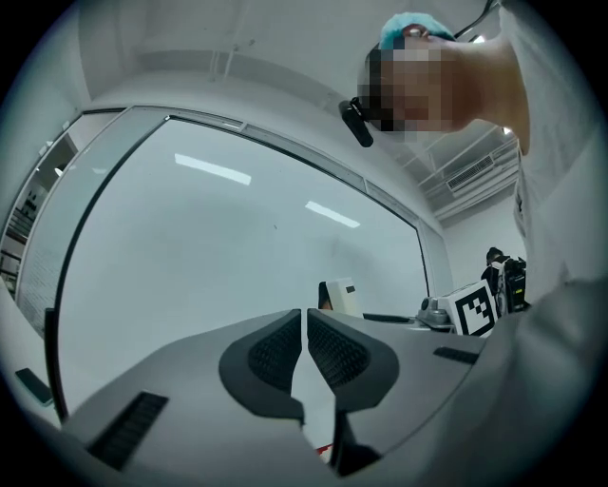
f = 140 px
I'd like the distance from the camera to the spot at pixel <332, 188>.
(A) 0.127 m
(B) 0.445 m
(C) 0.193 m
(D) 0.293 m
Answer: B
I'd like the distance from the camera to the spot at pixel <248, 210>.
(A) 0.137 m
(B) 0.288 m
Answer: B
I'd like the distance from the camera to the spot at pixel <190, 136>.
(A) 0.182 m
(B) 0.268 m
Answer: B
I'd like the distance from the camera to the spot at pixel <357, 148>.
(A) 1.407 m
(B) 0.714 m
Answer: A
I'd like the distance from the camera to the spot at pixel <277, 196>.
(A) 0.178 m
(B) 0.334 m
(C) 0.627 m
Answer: B
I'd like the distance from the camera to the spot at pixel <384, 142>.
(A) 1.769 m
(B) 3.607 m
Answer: A
